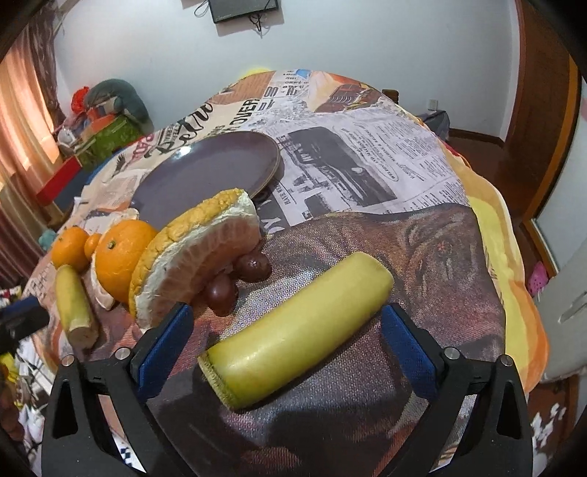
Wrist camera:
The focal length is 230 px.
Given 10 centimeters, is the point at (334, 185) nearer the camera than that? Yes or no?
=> no
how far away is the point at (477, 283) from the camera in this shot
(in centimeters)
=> 14 centimeters
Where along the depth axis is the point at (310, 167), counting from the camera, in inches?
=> 9 inches
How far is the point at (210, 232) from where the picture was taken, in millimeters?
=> 130 millimeters
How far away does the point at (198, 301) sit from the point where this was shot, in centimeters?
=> 15 centimeters
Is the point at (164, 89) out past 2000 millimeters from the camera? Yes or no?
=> no
